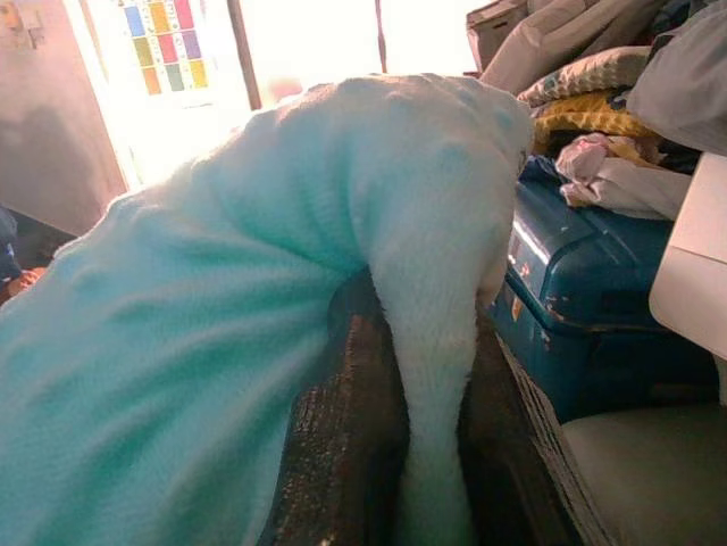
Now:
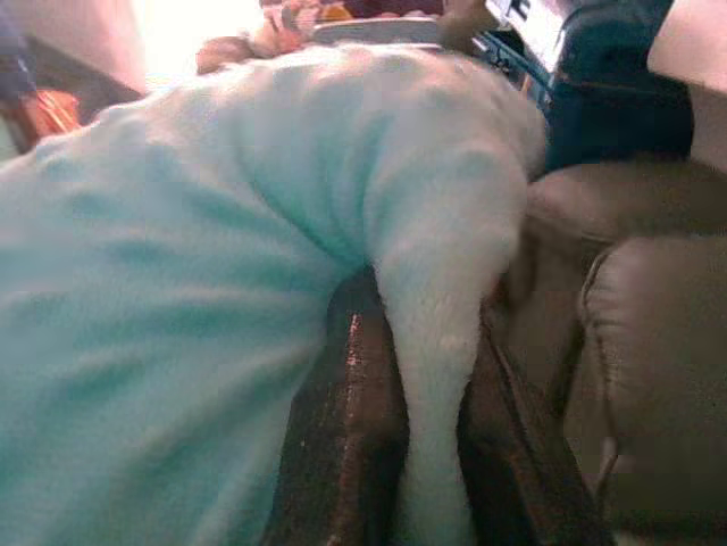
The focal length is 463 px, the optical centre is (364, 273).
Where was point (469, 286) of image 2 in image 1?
moved
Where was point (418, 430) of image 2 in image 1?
moved
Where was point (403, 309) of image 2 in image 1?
moved
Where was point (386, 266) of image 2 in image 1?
moved
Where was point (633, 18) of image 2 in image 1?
[623, 256]
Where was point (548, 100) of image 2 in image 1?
[545, 338]
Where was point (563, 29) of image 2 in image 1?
[552, 265]
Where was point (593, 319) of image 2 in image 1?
out of view
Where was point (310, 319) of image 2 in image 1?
moved
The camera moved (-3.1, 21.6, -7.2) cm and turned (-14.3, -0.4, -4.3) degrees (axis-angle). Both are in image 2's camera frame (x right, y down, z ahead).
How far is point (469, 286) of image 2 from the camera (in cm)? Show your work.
Same point in image 1: it moved, so can't triangulate
Depth by eye ≈ 6.7 cm
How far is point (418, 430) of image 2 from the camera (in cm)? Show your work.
Same point in image 1: it moved, so can't triangulate
Depth by eye ≈ 6.1 cm
